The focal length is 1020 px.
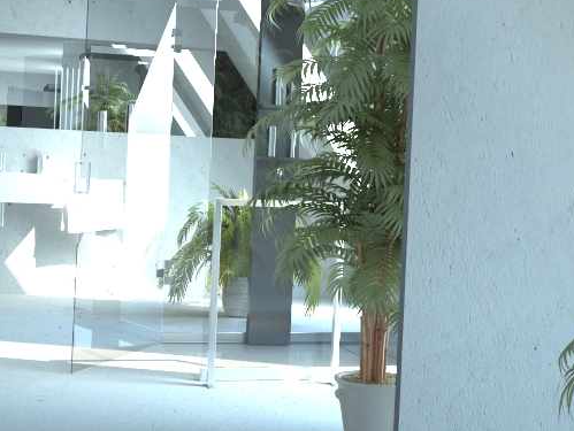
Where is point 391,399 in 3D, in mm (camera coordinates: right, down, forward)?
(267, 470, 2648)

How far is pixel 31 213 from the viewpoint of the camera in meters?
2.35

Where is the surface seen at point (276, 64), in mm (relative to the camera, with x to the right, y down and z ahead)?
(-26, -372, 2505)

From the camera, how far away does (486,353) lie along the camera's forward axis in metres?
2.70

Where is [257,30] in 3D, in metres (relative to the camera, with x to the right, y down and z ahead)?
(-0.07, -0.45, 2.48)

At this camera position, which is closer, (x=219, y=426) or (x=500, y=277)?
(x=219, y=426)

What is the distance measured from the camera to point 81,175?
2.38 meters

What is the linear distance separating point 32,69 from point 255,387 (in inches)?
37.0

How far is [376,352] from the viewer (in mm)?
2629

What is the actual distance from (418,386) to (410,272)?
0.97 ft

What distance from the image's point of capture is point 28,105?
2.33m

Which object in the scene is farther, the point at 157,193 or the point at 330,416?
the point at 330,416

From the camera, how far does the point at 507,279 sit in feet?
8.89

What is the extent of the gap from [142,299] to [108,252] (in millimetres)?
140

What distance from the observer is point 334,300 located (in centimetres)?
259

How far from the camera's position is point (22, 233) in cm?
235

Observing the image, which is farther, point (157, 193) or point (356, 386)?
point (356, 386)

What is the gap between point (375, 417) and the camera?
2.64 metres

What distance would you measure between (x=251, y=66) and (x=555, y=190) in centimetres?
89

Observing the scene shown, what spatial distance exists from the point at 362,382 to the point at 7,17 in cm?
125

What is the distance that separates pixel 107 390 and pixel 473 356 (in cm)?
95
